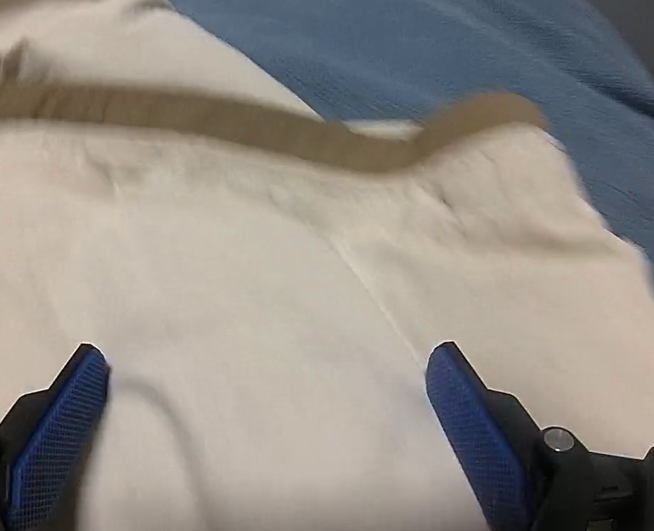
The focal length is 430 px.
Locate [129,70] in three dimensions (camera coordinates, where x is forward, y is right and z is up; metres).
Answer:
(0.170, -0.088, 0.088)

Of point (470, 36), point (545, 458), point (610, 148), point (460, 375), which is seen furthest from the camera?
point (470, 36)

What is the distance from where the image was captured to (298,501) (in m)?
0.090

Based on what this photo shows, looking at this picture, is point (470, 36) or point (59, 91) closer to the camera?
point (59, 91)

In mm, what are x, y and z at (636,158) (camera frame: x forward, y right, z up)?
(225, 203, 64)

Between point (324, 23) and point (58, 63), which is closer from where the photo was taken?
point (58, 63)

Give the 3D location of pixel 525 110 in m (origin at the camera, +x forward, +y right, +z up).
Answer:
(0.178, 0.093, 0.069)

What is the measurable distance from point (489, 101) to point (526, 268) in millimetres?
87

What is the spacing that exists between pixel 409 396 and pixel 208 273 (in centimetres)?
6.9

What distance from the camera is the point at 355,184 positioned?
0.170 meters

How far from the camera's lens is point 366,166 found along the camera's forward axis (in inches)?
6.88

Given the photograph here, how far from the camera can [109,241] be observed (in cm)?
13.2

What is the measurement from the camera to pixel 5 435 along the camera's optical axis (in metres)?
0.063

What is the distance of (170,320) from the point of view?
0.384 feet

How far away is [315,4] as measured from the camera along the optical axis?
32.5 cm

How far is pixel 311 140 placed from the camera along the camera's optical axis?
177 millimetres

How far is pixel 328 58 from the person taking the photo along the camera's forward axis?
267mm

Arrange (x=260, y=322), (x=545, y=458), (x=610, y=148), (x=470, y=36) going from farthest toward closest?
(x=470, y=36) > (x=610, y=148) > (x=260, y=322) > (x=545, y=458)

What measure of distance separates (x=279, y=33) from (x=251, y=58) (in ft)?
0.139

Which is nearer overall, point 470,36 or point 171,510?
point 171,510

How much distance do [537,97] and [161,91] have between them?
0.234 metres

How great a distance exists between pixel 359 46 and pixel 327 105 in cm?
8.1

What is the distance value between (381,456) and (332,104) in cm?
19.5
